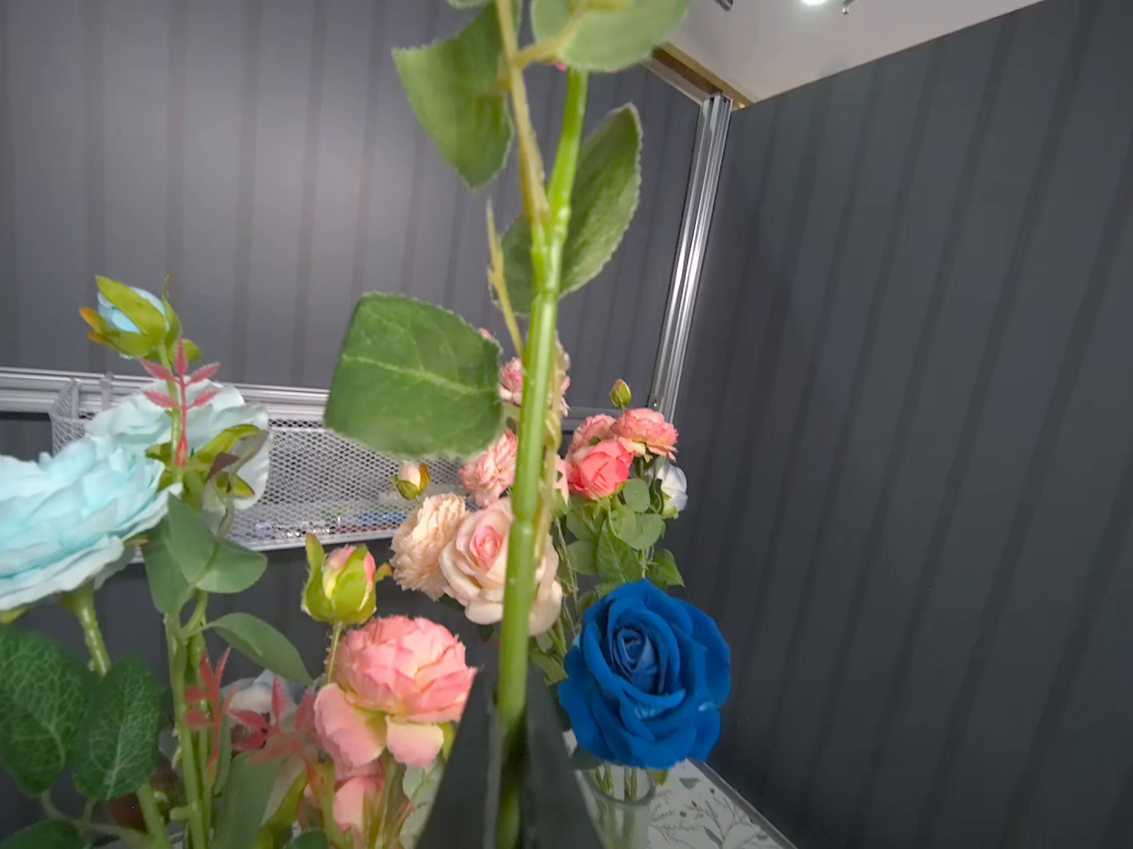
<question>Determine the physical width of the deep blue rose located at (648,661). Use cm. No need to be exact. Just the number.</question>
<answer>7</answer>
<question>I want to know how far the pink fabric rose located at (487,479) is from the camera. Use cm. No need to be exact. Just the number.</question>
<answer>41</answer>
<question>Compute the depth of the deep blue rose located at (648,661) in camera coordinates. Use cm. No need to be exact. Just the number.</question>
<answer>21</answer>
